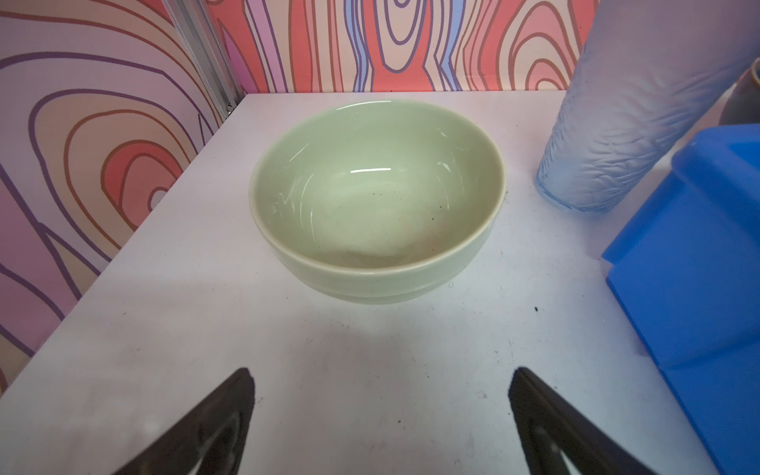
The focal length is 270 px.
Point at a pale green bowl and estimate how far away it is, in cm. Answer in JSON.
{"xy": [378, 187], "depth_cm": 25.7}
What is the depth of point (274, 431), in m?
0.143
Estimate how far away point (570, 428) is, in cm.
6.7
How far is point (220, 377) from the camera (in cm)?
16.1
